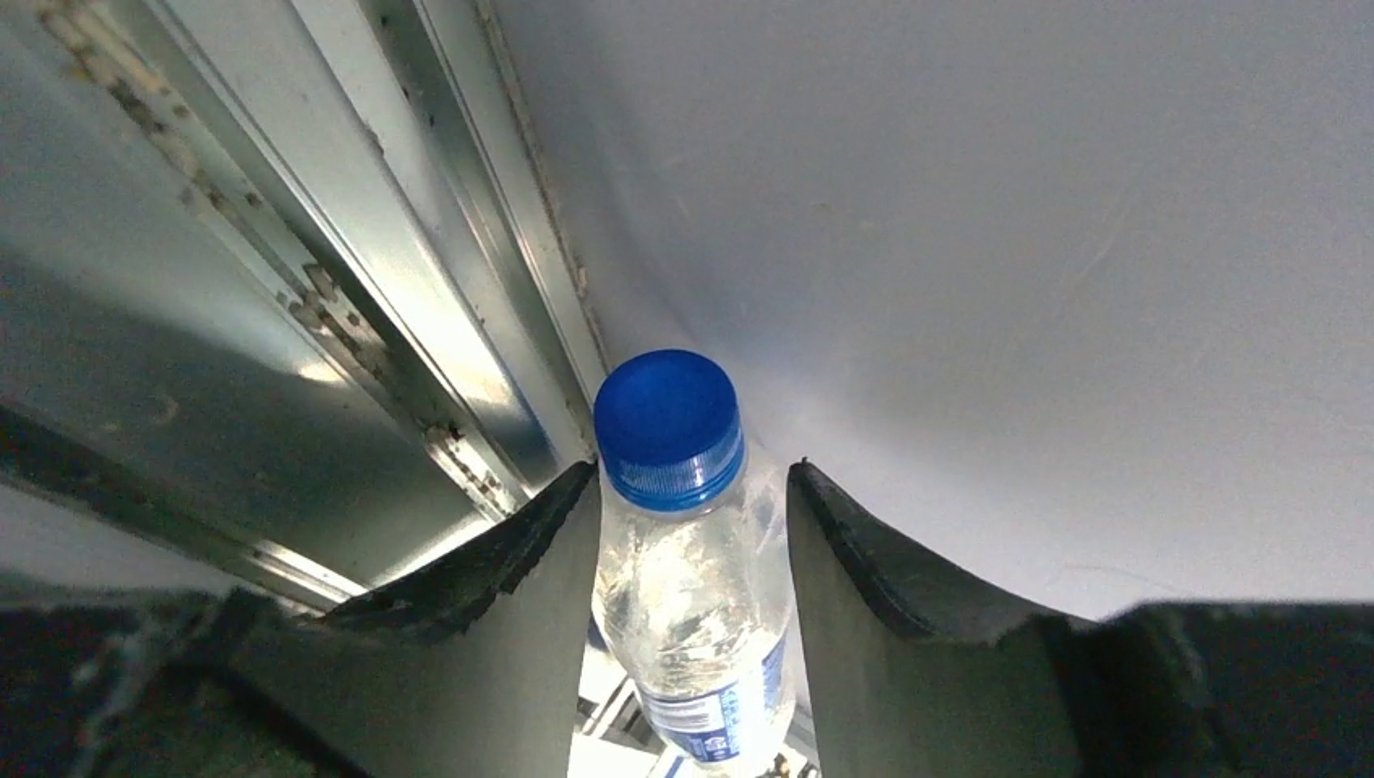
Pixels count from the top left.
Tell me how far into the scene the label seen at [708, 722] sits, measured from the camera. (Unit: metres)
0.181m.
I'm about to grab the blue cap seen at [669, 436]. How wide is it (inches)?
1.0in.
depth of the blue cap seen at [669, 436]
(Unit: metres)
0.127m.
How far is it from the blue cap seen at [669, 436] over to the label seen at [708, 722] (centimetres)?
9.5cm.
